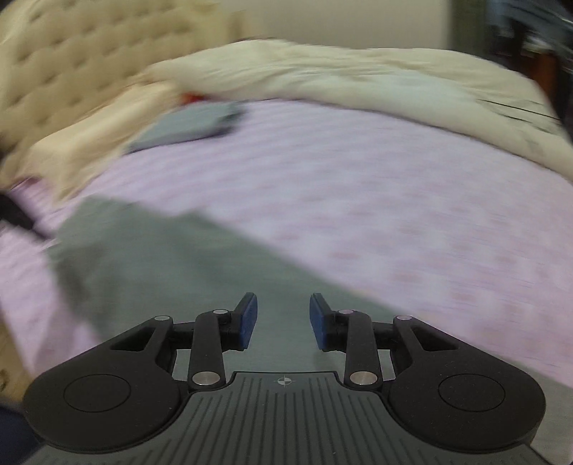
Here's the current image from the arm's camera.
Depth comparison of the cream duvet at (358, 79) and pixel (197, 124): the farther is the cream duvet at (358, 79).
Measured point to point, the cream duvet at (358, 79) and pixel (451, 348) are 79 cm apart.
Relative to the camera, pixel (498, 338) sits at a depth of 20 cm.
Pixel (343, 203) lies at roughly 35 cm from the camera.
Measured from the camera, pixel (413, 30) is 123 cm away.
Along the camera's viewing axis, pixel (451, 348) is 7 cm out.
